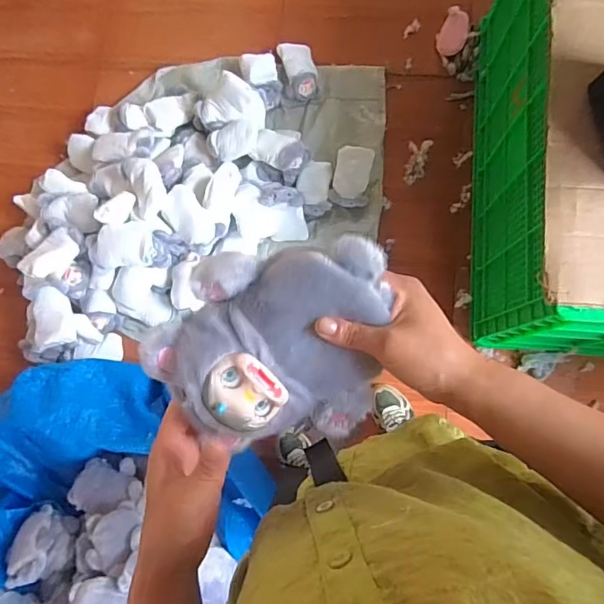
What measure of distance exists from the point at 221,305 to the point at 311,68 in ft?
4.399

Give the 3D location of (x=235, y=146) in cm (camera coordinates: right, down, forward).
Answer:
(-19.7, -44.9, 140.9)

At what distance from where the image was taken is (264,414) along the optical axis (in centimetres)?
36.4

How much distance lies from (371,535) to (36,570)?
1.354 m

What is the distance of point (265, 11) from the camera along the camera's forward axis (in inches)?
63.05

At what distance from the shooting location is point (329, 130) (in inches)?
59.94

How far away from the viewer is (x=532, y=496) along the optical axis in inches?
13.80

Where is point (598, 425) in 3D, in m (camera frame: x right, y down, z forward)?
(0.189, 0.080, 0.306)

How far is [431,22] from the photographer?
1.532 meters

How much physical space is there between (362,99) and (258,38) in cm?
41.7

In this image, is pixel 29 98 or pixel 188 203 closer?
pixel 188 203

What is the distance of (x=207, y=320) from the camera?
0.359m

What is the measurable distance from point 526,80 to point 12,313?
1.689 m

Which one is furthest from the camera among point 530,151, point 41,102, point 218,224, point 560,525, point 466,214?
point 41,102

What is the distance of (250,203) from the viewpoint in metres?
1.366

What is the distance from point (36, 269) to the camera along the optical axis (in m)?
1.337

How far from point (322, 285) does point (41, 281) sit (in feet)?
4.176

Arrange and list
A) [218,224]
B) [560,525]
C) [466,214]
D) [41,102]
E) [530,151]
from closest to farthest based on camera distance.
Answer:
[560,525], [530,151], [218,224], [466,214], [41,102]

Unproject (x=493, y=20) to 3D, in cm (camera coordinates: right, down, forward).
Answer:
(54.5, -80.2, 141.8)

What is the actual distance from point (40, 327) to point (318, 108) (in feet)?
3.502

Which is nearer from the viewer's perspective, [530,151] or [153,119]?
[530,151]

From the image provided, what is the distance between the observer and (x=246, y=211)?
136.4cm

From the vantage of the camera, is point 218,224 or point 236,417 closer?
point 236,417
